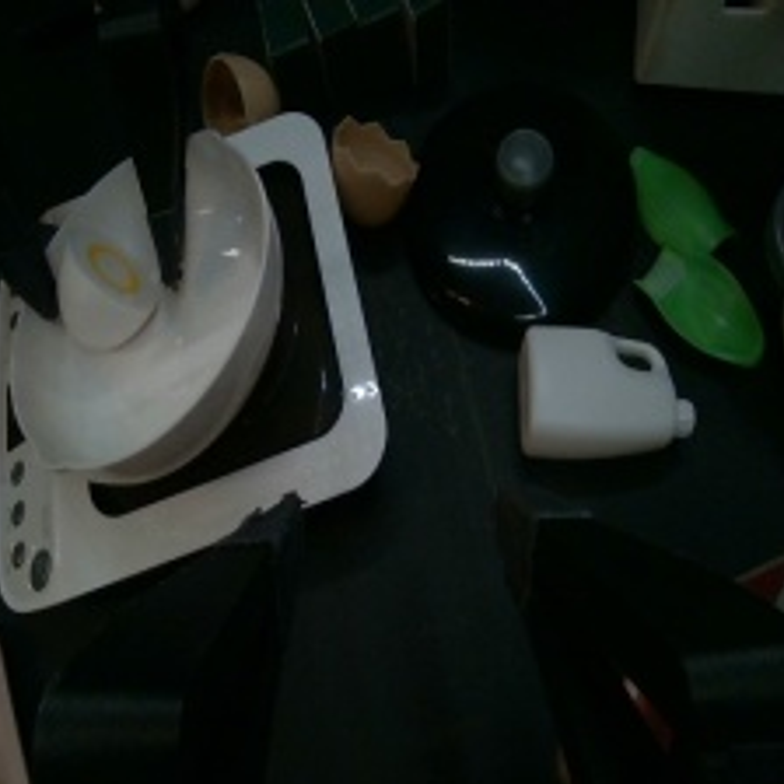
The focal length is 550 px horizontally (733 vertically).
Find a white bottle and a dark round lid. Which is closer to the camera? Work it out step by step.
White bottle: pixel (607, 386), depth: about 24.2 cm
Dark round lid: pixel (516, 229), depth: about 27.8 cm
Depths: 24.2 < 27.8
Closer: white bottle
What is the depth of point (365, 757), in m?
0.244
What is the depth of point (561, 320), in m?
0.270
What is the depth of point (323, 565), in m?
0.269
